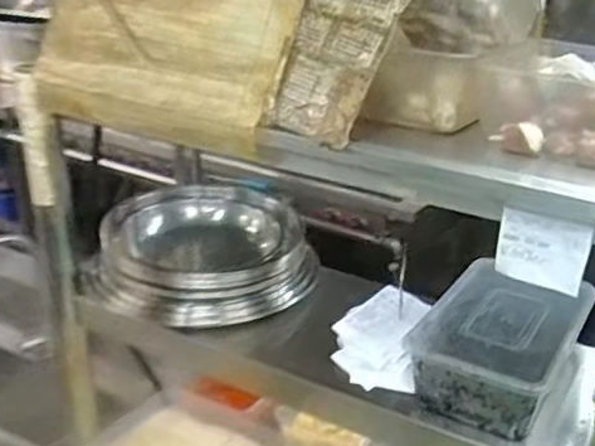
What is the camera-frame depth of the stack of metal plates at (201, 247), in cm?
92.4
